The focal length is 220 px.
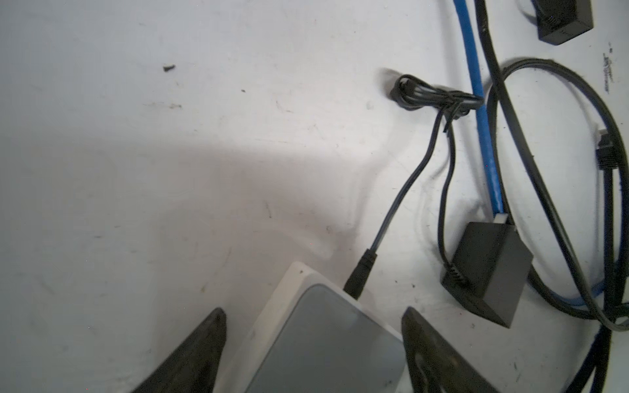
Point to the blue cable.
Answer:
(480, 112)

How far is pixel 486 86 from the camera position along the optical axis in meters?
0.17

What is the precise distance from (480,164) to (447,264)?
7.7 cm

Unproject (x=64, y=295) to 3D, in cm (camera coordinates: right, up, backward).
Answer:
(-8.9, -3.5, -7.9)

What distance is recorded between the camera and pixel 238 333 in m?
0.10

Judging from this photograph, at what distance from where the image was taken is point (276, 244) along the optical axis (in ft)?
0.35

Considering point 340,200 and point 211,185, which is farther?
point 340,200

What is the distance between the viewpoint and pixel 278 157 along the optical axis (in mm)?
109

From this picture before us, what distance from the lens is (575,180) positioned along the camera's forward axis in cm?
21.7

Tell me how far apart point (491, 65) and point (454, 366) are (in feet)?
0.63

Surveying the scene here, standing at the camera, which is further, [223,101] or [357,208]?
[357,208]

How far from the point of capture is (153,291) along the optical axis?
8.9 cm

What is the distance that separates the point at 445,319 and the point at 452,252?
41mm

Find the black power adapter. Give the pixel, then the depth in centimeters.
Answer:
[490, 272], 12.8 centimeters

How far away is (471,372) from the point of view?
63mm

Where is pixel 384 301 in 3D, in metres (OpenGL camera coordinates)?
(0.042, -0.059, -0.128)

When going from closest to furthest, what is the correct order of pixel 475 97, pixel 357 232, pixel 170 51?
pixel 170 51 → pixel 357 232 → pixel 475 97

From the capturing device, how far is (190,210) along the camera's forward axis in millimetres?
95

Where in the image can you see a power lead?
(357, 272)
